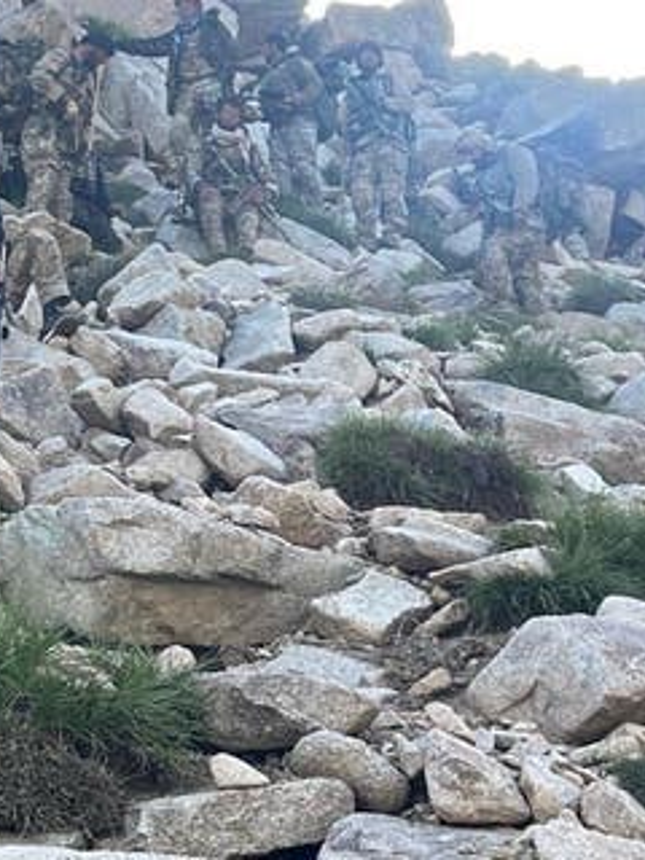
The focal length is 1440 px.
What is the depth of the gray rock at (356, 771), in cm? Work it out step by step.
Edges: (296, 742), (408, 799)
True size ≈ 39.5 cm
Size in pixels = sqrt((408 - 296)^2 + (799 - 742)^2) = 126 px
Distance from the camera = focal length * true size / size in pixels = 1440 * 39.5 / 126 = 451.4 cm
